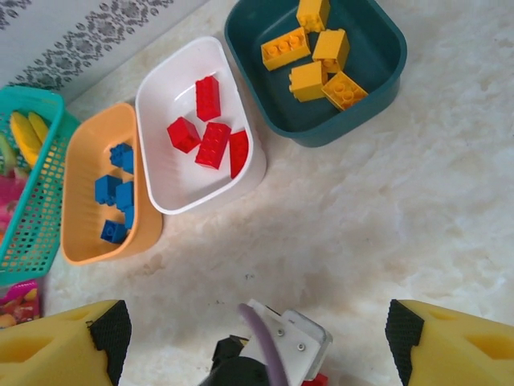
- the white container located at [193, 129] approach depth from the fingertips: 16 in
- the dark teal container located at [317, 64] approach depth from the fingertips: 14 in
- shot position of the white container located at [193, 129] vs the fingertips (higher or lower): higher
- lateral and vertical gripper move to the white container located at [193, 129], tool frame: 4 in left, 2 in down
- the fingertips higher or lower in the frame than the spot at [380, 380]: higher
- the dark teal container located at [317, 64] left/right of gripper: right
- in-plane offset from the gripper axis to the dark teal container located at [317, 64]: 3 in right, 2 in up
